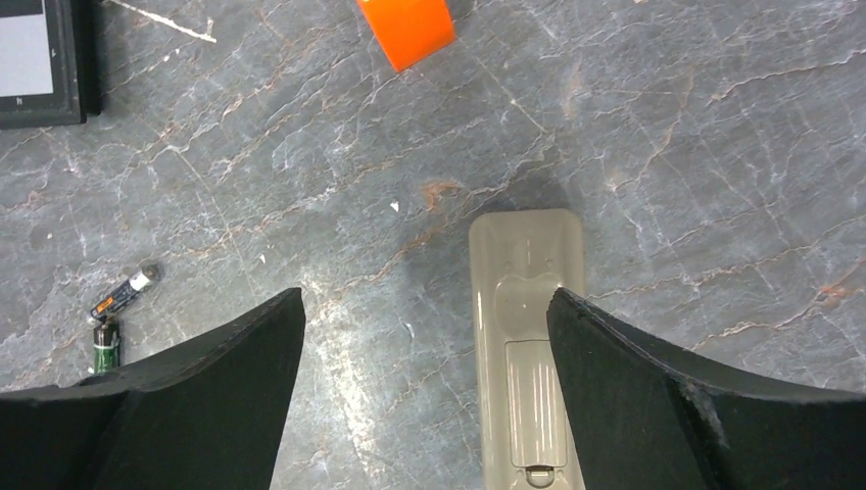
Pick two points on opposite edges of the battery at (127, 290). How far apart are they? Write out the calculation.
Physical span ≈ 4.7 cm
Edges: (88, 322), (156, 268)
Span in pixels = √((156 - 88)² + (322 - 268)²) = 87 px
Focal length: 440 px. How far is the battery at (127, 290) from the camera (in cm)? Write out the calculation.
Depth = focal length · physical span / span in pixels = 440 · 4.7 / 87 = 23.8 cm
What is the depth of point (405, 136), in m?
0.209
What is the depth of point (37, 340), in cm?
23.9
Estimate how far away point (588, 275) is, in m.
0.203
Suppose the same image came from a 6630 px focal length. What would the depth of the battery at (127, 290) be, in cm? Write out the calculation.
Depth = focal length · physical span / span in pixels = 6630 · 4.7 / 87 = 358.2 cm
